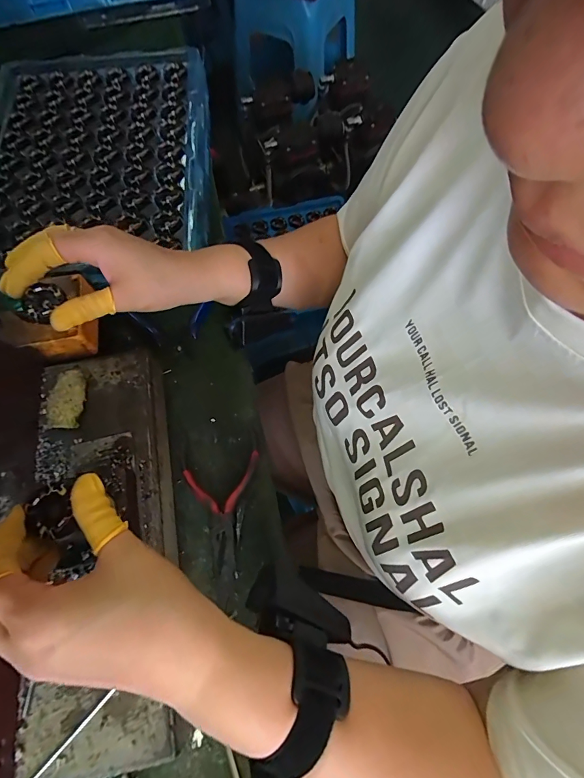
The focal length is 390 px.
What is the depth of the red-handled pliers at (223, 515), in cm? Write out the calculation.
Opposite edges: (255, 450), (218, 574)
Physical size across the view ≈ 11.3 cm
Apparent size = √((255 - 218)² + (574 - 450)²) = 129 px
Depth = focal length · physical size / apparent size = 390 · 11.3 / 129 = 34.2 cm
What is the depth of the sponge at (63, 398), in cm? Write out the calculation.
Opposite edges: (67, 370), (66, 429)
Physical size across the view ≈ 5.0 cm
Apparent size = √((67 - 66)² + (429 - 370)²) = 59 px
Depth = focal length · physical size / apparent size = 390 · 5.0 / 59 = 33.1 cm
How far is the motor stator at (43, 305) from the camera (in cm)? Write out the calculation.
Opposite edges: (53, 283), (26, 321)
Physical size across the view ≈ 3.7 cm
Apparent size = √((53 - 26)² + (321 - 283)²) = 47 px
Depth = focal length · physical size / apparent size = 390 · 3.7 / 47 = 30.7 cm
